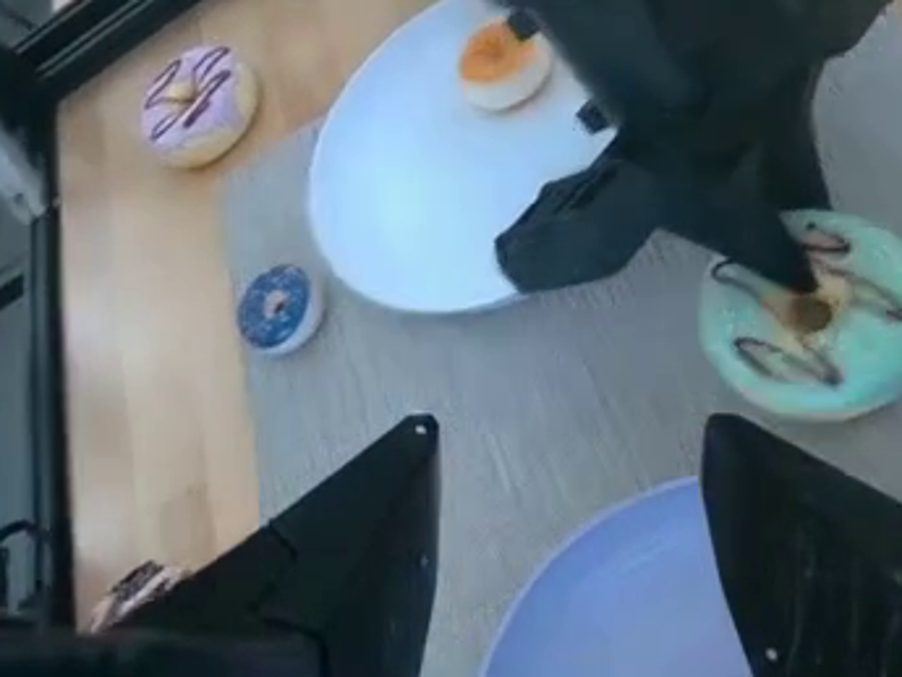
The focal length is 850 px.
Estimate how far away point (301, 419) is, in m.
0.427
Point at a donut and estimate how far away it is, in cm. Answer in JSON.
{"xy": [205, 87], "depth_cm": 52.8}
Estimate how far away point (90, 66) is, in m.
0.643
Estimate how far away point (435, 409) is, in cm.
39.6
